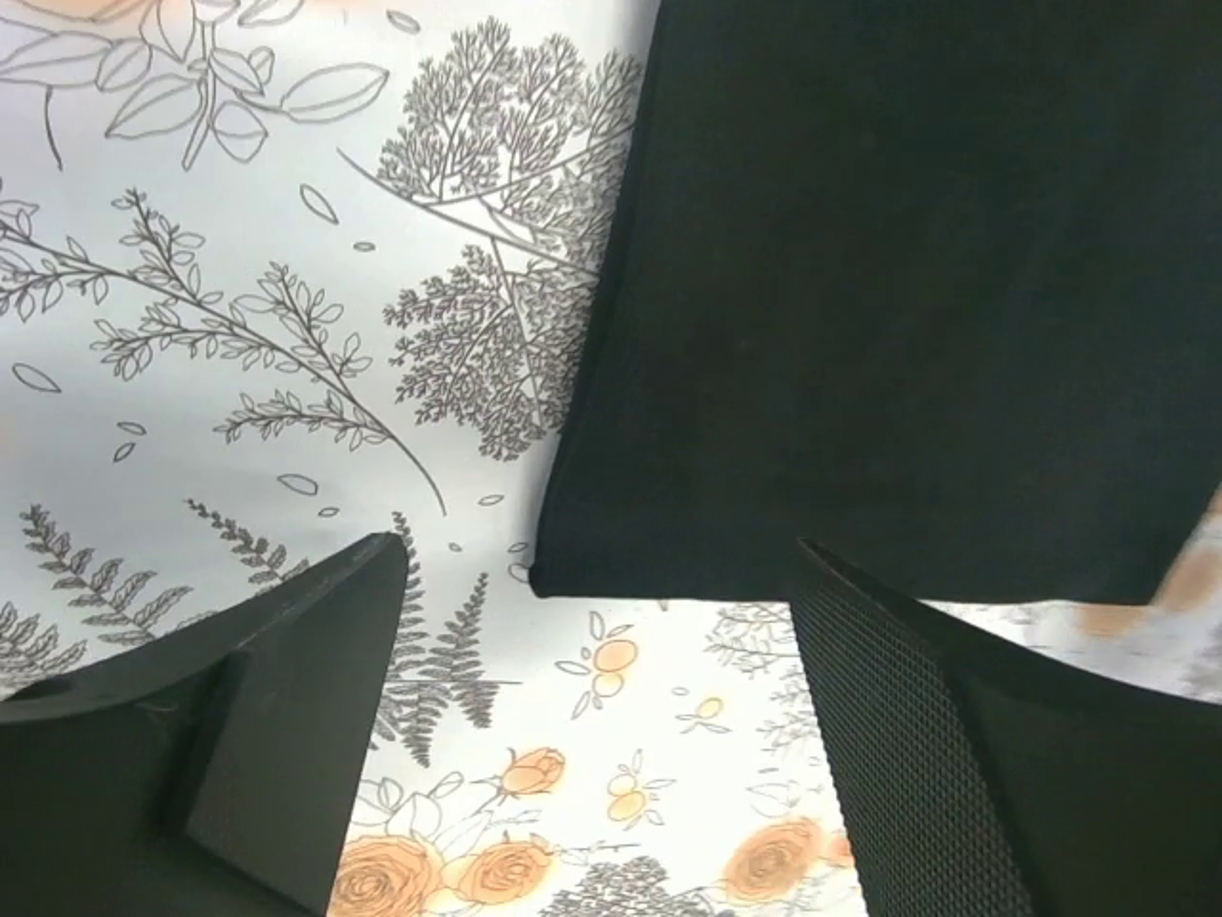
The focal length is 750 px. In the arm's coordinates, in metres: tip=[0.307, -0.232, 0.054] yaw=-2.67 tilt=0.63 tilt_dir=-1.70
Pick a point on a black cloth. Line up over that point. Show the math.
Black cloth: pixel (905, 325)
Spot straight below the gripper: (531, 485)
Offset right in the image: about 0.097 m
Offset up in the image: about 0.035 m
Image right, in the arm's axes = (cos(yaw), sin(yaw)) = (cos(-2.67), sin(-2.67)) = (-0.891, -0.454)
Image up, in the arm's axes = (-sin(yaw), cos(yaw)) = (0.454, -0.891)
Move = offset right * image right + offset up * image up = 0.097 * (-0.891, -0.454) + 0.035 * (0.454, -0.891) = (-0.071, -0.075) m
New position = tip + move = (0.307, -0.232) + (-0.071, -0.075) = (0.236, -0.307) m
Length of the move = sqrt((-0.071)^2 + (-0.075)^2) = 0.103 m
Lined up before moving (within 0.02 m)? 0.103 >= 0.02, so no
